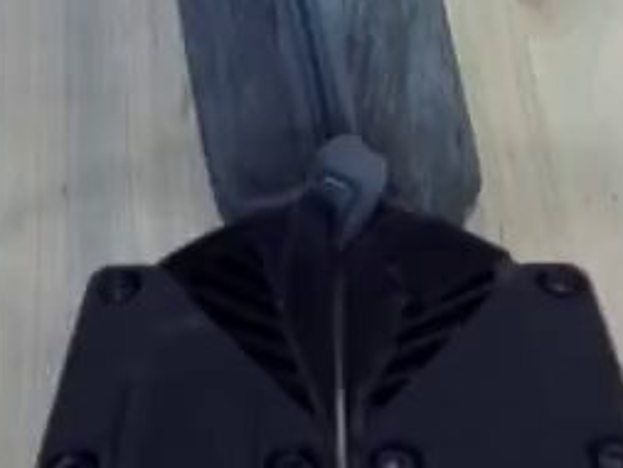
Measured in 3D, the distance from the spot at pixel (619, 67) to the spot at pixel (286, 87) is 0.14 m.
The spot at pixel (193, 131) and the spot at pixel (370, 65) are 0.09 m apart.
Of the two, the spot at pixel (370, 65) and the spot at pixel (193, 131), the farther is the spot at pixel (193, 131).
The spot at pixel (619, 67) is more remote from the camera than the spot at pixel (370, 72) by 0.08 m.
